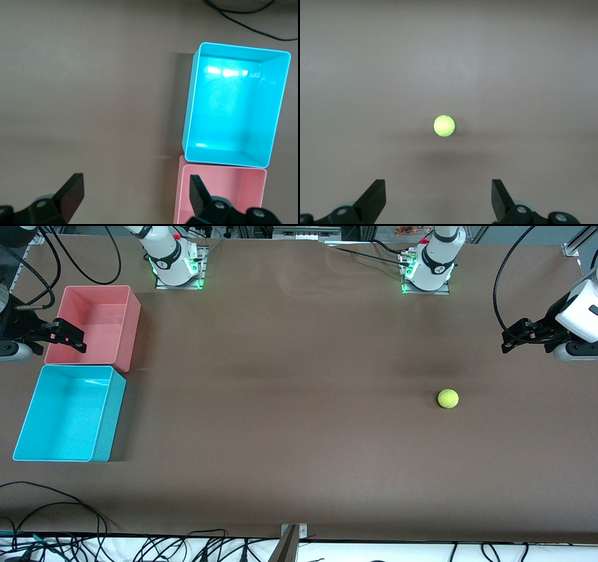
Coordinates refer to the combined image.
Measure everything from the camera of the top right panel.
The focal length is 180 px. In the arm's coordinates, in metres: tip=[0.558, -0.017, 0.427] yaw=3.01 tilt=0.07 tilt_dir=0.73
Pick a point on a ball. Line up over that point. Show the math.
Ball: at (444, 126)
Going straight down, the gripper lands at: (453, 115)
Error right in the image ~ -0.023 m
Error up in the image ~ -0.029 m
Image right, in the arm's axes = (cos(yaw), sin(yaw)) = (cos(3.01), sin(3.01)) = (-0.991, 0.131)
Image up, in the arm's axes = (-sin(yaw), cos(yaw)) = (-0.131, -0.991)
Move = error right * image right + error up * image up = -0.023 * (-0.991, 0.131) + (-0.029) * (-0.131, -0.991) = (0.027, 0.026) m
New position = tip + move = (0.558, -0.017) + (0.027, 0.026) = (0.585, 0.009) m
Distance to move = sqrt(0.027**2 + 0.026**2) = 0.037 m
Lined up to begin with (within 0.02 m)? 0.037 >= 0.02, so no
